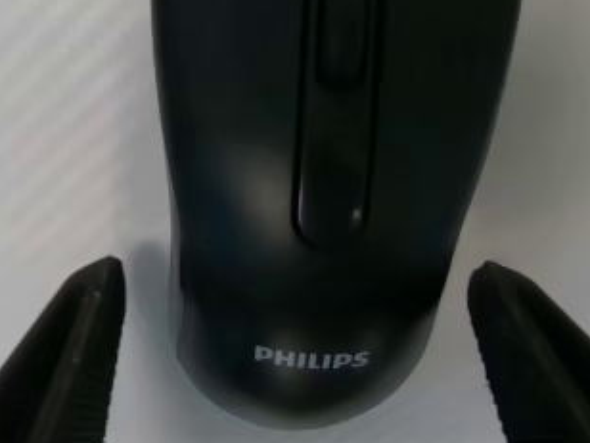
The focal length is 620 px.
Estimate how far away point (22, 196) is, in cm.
13.2
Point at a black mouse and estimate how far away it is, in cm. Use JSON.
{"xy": [330, 58], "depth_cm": 8.9}
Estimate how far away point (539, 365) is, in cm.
9.4
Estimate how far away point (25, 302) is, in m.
0.14
